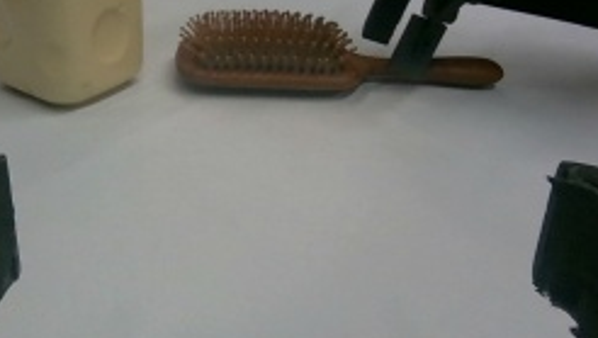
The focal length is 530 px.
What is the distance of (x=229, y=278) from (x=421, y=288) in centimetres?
8.0

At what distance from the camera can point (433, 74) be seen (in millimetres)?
401

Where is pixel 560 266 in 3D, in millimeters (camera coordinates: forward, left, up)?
(90, -41, -15)

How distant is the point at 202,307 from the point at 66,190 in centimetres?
10.0

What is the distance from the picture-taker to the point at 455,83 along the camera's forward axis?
411 millimetres

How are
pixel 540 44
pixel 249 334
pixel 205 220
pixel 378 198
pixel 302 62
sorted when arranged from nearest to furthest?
1. pixel 249 334
2. pixel 205 220
3. pixel 378 198
4. pixel 302 62
5. pixel 540 44

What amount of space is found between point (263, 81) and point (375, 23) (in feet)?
0.403

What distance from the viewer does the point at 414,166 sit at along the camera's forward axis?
30.9 cm

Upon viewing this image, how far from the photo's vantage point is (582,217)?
8.5 cm

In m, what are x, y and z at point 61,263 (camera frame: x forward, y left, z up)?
(0.209, 0.098, -0.040)

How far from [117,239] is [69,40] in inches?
5.22

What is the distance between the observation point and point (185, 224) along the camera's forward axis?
9.45 inches

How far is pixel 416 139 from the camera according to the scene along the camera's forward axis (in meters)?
0.337

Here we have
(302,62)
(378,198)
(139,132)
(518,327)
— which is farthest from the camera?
(302,62)

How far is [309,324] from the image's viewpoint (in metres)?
0.203

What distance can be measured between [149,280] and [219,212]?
0.177ft

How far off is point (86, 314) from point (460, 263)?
0.524 feet

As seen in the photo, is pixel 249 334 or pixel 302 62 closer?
pixel 249 334

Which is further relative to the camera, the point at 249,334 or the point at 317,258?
the point at 317,258

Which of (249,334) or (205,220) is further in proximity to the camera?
(205,220)

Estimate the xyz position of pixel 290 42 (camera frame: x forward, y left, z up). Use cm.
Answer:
(35.8, 0.7, 8.6)

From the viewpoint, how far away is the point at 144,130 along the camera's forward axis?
0.306m

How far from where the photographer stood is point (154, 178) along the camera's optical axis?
0.876ft
